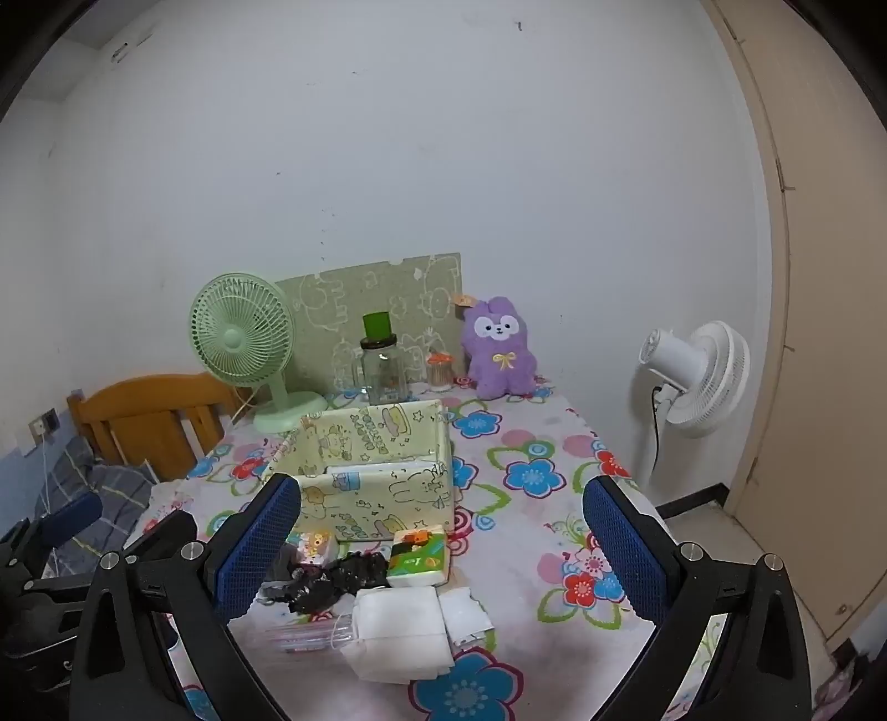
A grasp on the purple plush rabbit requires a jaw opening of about 4.7 inches.
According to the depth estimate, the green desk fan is 19.6 inches from the camera.
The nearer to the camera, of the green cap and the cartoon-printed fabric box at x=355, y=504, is the cartoon-printed fabric box.
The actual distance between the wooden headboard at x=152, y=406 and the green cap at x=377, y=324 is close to 30.3 inches.
